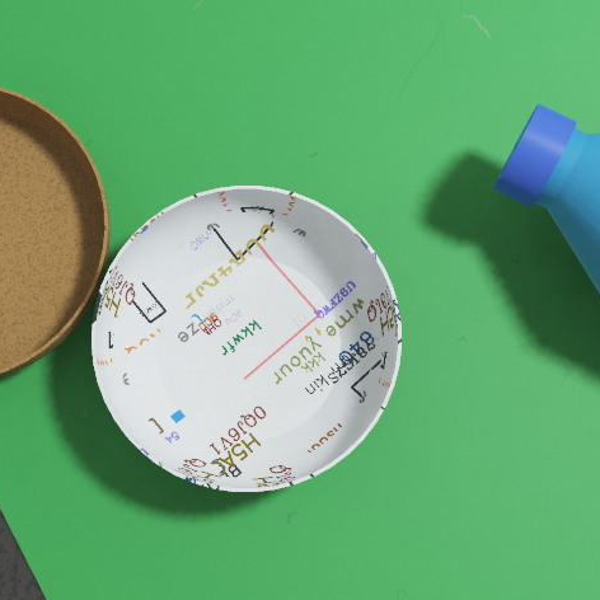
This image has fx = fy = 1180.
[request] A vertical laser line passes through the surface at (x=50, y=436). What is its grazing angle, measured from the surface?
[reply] 90°
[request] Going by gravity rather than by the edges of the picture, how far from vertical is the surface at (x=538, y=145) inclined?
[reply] 81°
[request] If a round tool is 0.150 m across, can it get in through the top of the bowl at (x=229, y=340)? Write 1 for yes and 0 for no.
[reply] 0
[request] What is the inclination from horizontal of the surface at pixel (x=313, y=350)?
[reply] 0°
